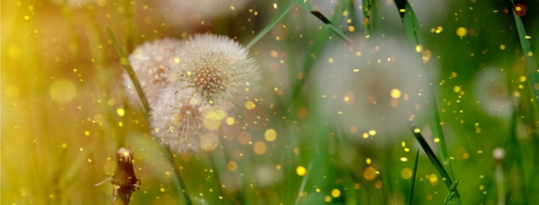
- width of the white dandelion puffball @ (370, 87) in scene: 4.9 cm
